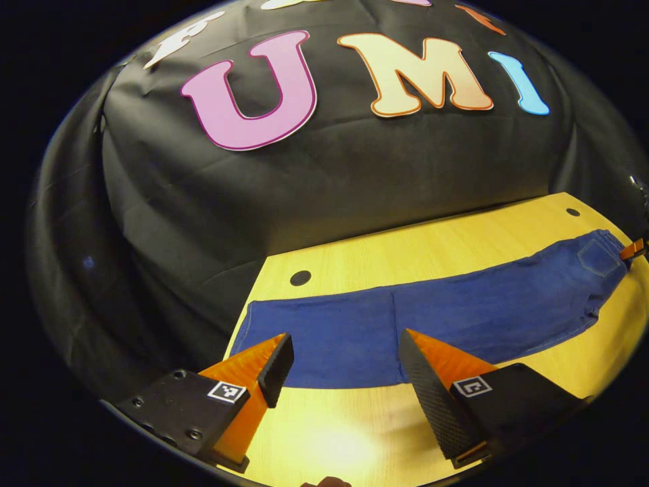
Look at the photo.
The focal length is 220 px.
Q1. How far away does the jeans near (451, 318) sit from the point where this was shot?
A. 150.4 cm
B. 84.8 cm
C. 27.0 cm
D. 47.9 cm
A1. C. 27.0 cm

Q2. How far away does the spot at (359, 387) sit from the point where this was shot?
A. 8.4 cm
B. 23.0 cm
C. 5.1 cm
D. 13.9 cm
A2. B. 23.0 cm

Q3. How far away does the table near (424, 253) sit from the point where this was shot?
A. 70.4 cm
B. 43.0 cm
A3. B. 43.0 cm

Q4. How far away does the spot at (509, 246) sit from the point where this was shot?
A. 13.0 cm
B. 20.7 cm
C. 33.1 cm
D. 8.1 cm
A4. C. 33.1 cm

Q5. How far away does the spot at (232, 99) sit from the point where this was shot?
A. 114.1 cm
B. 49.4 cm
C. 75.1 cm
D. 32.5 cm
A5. D. 32.5 cm

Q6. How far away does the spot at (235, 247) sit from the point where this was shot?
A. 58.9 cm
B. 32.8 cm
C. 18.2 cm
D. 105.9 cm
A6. A. 58.9 cm

